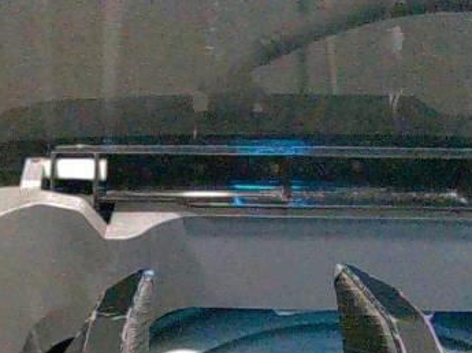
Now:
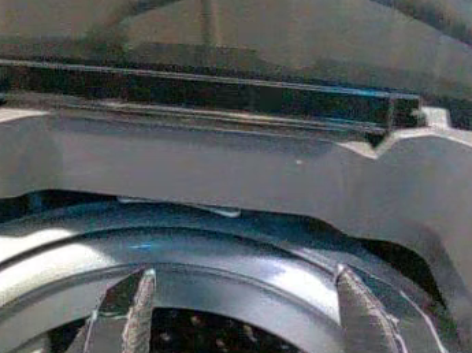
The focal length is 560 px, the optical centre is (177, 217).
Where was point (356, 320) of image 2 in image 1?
on the gripper
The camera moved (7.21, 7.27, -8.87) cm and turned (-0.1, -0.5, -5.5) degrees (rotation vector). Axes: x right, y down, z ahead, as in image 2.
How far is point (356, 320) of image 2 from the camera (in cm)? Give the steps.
Match in image 1: it moves with the camera, so can't triangulate
Estimated depth ≈ 9.8 cm
